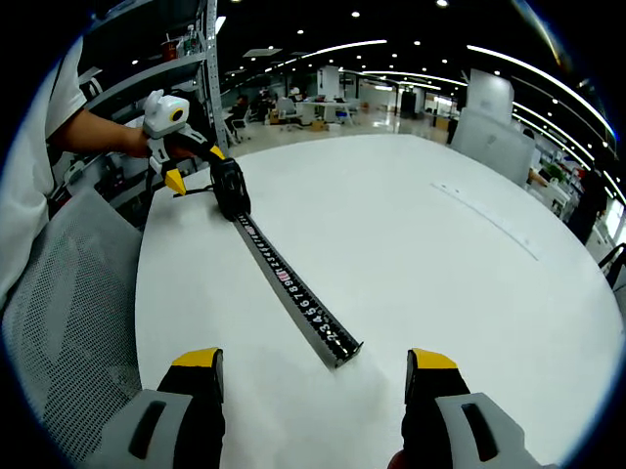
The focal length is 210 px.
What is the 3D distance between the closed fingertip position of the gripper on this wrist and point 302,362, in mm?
37

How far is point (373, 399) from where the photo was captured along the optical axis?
120 millimetres

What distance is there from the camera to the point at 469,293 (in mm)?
179

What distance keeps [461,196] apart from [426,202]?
4.20 inches

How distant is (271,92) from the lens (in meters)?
4.62

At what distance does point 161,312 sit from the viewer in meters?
0.17

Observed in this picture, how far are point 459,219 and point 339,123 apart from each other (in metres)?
4.61

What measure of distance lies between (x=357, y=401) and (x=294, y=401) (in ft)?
0.15

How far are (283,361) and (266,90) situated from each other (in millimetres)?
6500

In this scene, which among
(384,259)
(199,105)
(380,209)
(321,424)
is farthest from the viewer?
(199,105)

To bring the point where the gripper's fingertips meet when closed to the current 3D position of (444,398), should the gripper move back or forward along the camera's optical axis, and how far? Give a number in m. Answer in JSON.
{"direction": "back", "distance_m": 0.074}

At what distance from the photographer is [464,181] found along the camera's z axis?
0.39 meters

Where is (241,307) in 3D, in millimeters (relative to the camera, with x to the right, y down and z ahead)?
(-71, 57, 183)

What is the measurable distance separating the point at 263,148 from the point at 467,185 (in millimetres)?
3206

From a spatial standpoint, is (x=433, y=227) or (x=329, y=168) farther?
(x=329, y=168)

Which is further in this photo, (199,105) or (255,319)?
(199,105)

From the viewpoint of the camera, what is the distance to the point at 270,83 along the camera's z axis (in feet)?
14.63

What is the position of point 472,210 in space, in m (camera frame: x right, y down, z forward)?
(0.287, -0.068, 0.295)

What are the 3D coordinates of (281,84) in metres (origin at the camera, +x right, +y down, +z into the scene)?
(-0.990, -4.711, 4.556)

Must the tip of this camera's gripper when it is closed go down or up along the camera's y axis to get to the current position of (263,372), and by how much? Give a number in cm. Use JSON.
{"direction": "down", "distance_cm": 3.6}

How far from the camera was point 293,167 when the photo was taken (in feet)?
1.56

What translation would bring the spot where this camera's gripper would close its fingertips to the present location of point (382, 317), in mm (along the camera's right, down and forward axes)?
(56, 0, 46)

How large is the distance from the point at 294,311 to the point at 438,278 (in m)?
0.16

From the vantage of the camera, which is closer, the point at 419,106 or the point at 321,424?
the point at 321,424

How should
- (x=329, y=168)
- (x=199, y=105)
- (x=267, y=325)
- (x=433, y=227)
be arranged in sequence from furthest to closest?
1. (x=199, y=105)
2. (x=329, y=168)
3. (x=433, y=227)
4. (x=267, y=325)

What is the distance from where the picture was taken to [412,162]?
0.46 m

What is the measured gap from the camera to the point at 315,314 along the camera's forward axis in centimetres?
17.1
